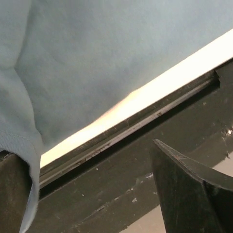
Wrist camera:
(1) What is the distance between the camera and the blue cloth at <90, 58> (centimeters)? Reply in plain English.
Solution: I'd say 15.3 cm.
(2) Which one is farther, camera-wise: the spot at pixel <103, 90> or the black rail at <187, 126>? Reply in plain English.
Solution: My answer is the black rail at <187, 126>.
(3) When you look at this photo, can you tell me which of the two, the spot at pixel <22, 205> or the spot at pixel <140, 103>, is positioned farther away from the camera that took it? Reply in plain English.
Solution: I think the spot at pixel <140, 103>.
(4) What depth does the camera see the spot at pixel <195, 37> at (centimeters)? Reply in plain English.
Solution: Somewhere near 19.4 cm.
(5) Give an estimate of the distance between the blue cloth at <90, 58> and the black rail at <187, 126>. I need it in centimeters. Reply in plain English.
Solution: Roughly 15.2 cm in a straight line.
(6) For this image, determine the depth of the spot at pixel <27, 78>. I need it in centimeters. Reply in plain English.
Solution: It's 14.1 cm away.
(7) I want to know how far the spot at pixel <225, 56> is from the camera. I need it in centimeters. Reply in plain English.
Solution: 22.7 cm from the camera.
